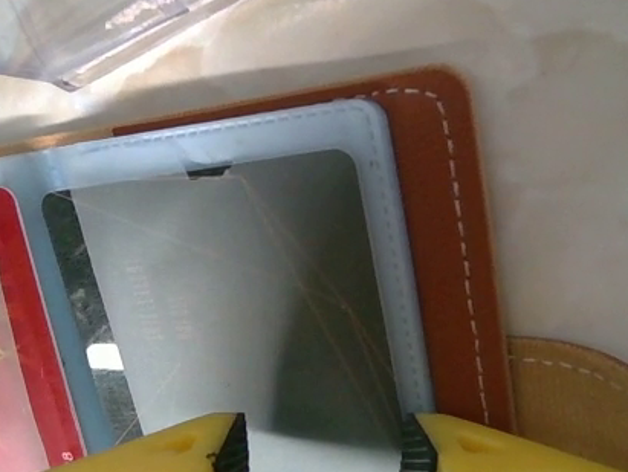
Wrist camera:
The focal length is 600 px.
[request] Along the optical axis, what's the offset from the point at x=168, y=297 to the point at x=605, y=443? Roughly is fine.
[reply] about -2 cm
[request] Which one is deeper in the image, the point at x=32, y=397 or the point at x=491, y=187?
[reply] the point at x=32, y=397
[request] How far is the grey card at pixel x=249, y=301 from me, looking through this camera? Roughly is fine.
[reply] about 10 cm
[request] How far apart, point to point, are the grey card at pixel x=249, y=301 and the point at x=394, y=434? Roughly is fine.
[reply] about 3 cm
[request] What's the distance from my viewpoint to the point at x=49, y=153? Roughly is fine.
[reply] about 11 cm
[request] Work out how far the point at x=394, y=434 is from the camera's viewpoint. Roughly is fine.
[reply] about 10 cm
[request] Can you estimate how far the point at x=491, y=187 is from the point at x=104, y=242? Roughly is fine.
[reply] about 7 cm
